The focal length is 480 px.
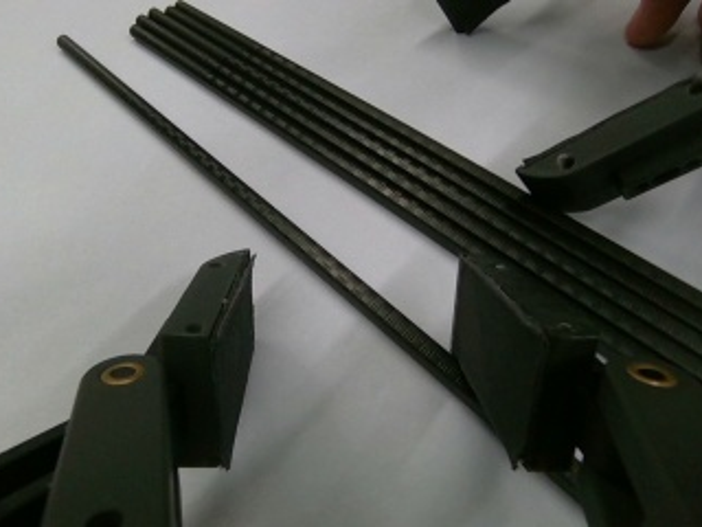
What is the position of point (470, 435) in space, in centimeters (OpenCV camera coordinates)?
(2.5, 3.6, 10.1)

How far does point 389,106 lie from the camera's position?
0.148 meters

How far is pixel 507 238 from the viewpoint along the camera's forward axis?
0.124 meters

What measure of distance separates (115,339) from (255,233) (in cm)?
4.1

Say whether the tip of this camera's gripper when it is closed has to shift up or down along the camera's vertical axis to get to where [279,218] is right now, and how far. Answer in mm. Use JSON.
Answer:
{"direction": "up", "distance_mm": 18}

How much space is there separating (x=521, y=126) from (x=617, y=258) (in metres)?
0.051

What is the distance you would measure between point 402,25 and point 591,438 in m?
0.150

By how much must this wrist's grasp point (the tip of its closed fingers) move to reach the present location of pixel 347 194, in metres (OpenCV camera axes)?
(-0.002, -0.025, 0.016)

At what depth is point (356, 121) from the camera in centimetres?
13.7

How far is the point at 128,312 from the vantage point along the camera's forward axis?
4.11 inches

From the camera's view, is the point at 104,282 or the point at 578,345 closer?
the point at 578,345

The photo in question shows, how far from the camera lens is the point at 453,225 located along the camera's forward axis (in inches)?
4.90

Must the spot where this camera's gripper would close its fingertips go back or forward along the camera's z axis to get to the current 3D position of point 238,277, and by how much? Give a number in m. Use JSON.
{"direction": "back", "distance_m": 0.029}

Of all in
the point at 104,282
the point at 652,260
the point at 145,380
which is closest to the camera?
the point at 145,380

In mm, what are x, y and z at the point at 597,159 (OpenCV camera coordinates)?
(55, -23, 110)

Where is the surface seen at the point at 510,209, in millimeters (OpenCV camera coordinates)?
(41, -14, 128)

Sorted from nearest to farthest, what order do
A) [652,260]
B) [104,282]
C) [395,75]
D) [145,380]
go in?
[145,380] → [104,282] → [652,260] → [395,75]

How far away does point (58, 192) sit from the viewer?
0.387ft

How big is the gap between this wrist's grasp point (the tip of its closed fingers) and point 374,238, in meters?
0.017

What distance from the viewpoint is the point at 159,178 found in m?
0.123

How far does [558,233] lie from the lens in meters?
0.125

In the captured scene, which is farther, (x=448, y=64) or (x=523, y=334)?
(x=448, y=64)

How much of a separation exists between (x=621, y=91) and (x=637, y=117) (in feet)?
0.225

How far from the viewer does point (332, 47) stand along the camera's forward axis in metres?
0.159

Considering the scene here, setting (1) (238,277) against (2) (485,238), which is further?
(2) (485,238)

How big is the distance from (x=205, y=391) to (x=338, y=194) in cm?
7.6

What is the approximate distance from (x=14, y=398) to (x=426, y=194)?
107 mm
